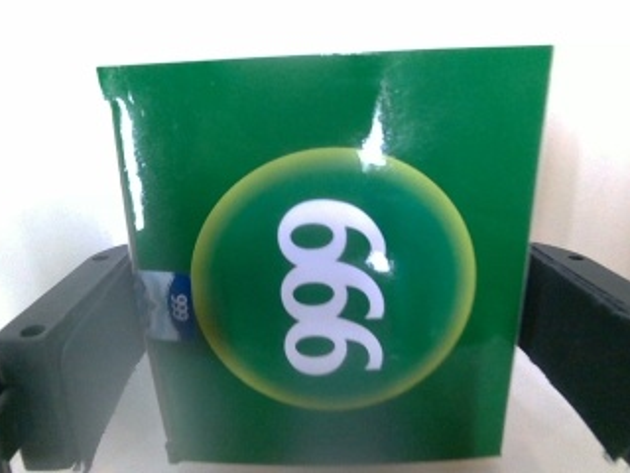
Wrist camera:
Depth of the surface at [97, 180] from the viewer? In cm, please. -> Approx. 16.0 cm.
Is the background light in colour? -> Yes, the background is mostly white.
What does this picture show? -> A shiny green box with white digits inside a yellow-edged circle sits between two dark gripper fingers against a pale background.
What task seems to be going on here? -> The gripper seems to be grasping or holding a box.
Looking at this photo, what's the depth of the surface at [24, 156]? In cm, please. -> Approx. 15.7 cm.
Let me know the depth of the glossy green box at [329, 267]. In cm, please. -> Approx. 7.5 cm.
